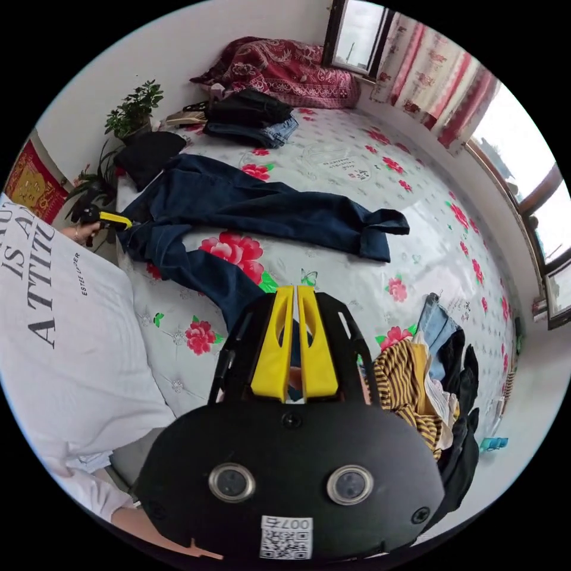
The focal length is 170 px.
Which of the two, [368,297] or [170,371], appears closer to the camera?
[170,371]

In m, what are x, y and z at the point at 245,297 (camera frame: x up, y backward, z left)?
(-0.017, -0.387, 0.097)

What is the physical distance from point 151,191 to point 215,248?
1.345 ft

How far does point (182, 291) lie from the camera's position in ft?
1.304

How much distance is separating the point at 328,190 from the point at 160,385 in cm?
82.0

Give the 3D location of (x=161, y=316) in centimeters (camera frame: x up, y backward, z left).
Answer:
(-7.0, -37.2, 33.7)

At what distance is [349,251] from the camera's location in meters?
0.466

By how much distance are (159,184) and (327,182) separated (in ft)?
2.167

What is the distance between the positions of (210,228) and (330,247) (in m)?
0.365

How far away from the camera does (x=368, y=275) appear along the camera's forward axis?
45.7cm

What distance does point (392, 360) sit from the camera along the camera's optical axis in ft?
1.226

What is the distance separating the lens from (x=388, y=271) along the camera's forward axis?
0.469 meters

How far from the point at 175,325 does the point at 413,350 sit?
2.162 ft

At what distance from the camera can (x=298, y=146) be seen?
2.033 feet

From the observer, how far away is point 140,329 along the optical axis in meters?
0.353

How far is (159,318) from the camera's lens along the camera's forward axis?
0.370 metres

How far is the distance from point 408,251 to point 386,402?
49.8 cm

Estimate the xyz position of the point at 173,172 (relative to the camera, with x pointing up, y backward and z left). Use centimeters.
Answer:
(44.8, -44.7, 42.7)

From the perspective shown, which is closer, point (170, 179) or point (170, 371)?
point (170, 371)

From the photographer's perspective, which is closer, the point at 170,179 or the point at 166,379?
the point at 166,379

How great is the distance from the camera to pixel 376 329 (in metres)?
0.417
